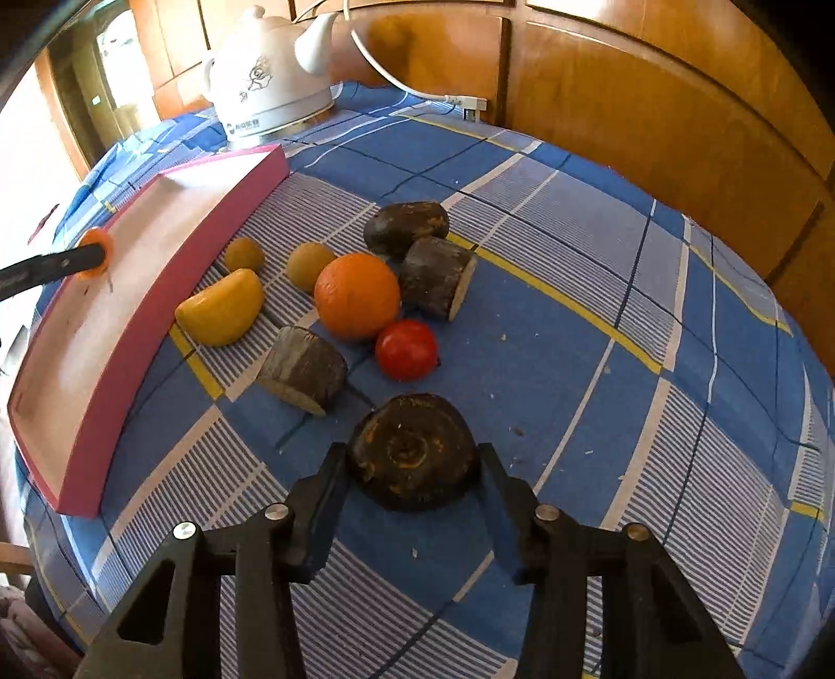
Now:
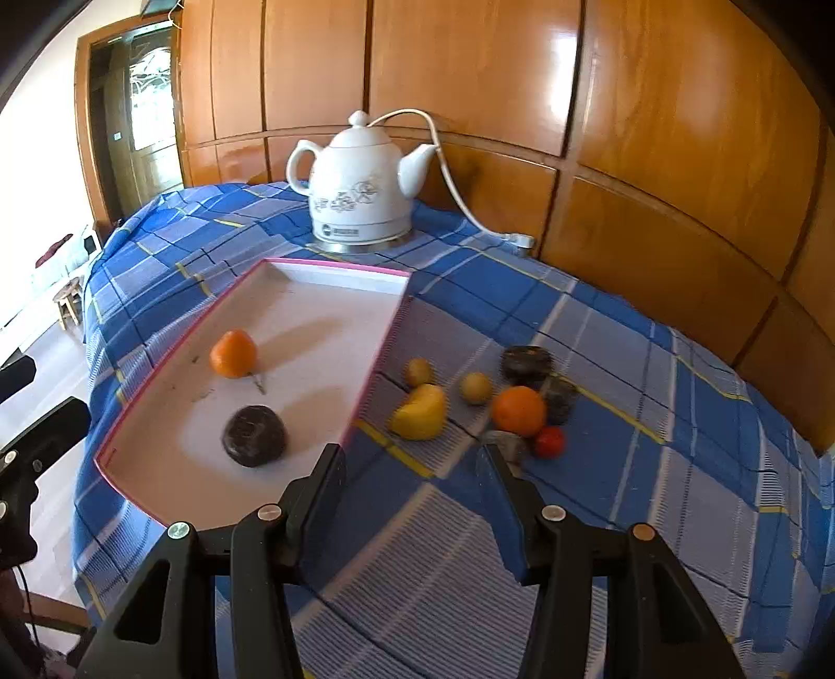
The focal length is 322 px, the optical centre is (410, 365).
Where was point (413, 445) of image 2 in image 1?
[214, 353]
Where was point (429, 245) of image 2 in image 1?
[349, 121]
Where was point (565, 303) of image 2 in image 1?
[516, 162]
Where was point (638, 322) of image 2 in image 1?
[632, 195]
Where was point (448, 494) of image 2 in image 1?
[232, 425]
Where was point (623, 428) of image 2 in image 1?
[585, 336]
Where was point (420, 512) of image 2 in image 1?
[197, 446]
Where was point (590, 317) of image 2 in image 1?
[553, 180]
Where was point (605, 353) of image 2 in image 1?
[569, 222]
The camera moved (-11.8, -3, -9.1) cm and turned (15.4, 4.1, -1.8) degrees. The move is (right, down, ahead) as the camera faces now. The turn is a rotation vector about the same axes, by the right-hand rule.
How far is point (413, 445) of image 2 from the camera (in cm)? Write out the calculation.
Match in image 1: (214, 353)
Lens distortion: too large to triangulate
Estimated depth ≈ 22.9 cm
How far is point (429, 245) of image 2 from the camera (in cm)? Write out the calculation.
Match in image 1: (349, 121)
Lens distortion: too large to triangulate
Estimated depth ≈ 45.5 cm
